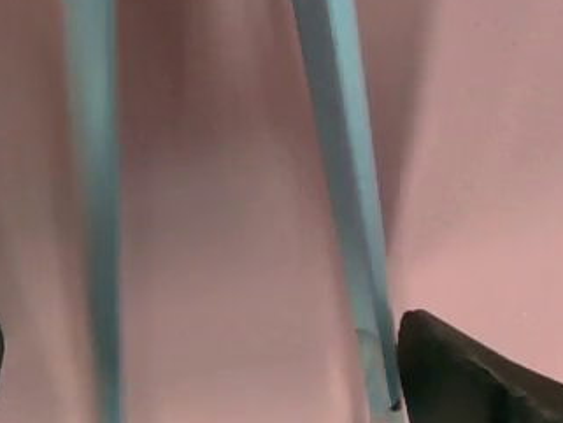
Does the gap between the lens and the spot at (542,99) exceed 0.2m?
No
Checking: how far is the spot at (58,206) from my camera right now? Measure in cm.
About 13cm
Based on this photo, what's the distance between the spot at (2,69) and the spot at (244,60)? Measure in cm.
About 4cm
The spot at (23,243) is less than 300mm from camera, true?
Yes
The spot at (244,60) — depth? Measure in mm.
About 118mm
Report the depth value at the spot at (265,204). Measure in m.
About 0.14m
